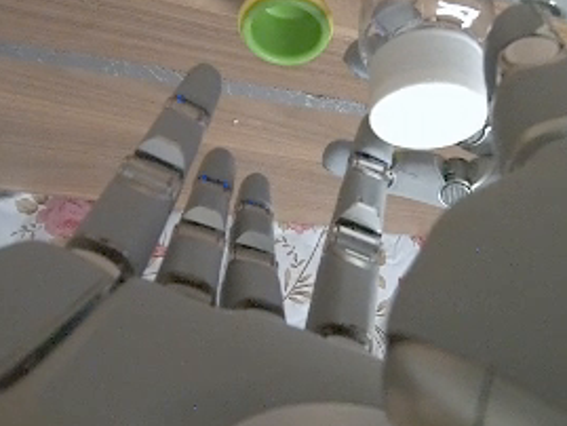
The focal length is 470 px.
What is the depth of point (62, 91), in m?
0.37
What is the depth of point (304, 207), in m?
0.58
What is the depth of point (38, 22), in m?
0.31
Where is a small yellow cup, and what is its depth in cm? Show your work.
Location: (283, 15)
Endpoints: (241, 7), (327, 7)
Span in the image = 327 - 241 = 86 px
True span ≈ 4.6 cm
Depth = focal length × true span / span in the image = 470 × 4.6 / 86 = 25.1 cm
